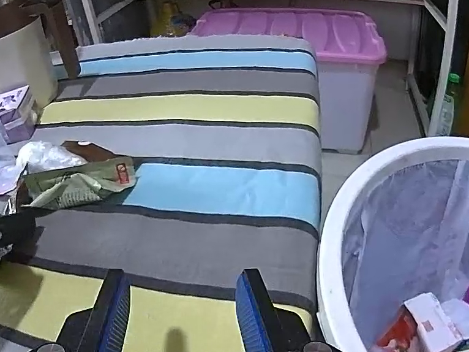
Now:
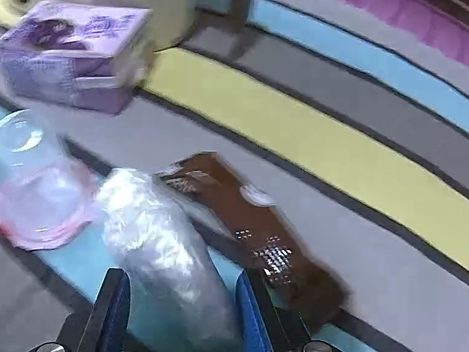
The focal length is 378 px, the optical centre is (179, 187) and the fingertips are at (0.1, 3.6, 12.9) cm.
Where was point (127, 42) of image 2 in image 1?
[22, 100]
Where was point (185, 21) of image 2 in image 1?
[52, 87]
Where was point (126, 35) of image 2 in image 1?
[21, 98]
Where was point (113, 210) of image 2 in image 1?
[32, 154]
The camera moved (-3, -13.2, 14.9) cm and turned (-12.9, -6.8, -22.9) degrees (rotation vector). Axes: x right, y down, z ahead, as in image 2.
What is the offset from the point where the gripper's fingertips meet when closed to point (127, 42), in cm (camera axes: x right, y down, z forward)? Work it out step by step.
Match in image 1: (22, 100)
Lens distortion: too large to triangulate
Depth ≈ 16.9 cm
Right of the camera ≈ -2.5 cm
Down from the camera ≈ -6.9 cm
Offset = (right, down, depth) - fingertips = (-2.5, -6.9, 16.9) - (0.1, 3.6, 12.9) = (-2.6, -10.5, 4.0) cm
Between the fingers? no
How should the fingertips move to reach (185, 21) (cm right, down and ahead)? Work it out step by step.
Match in image 1: (52, 87)
Lens distortion: too large to triangulate
Depth ≈ 21.6 cm
Right of the camera ≈ 0.3 cm
Down from the camera ≈ -10.2 cm
Offset = (right, down, depth) - fingertips = (0.3, -10.2, 21.6) - (0.1, 3.6, 12.9) = (0.2, -13.8, 8.7) cm
Between the fingers? no
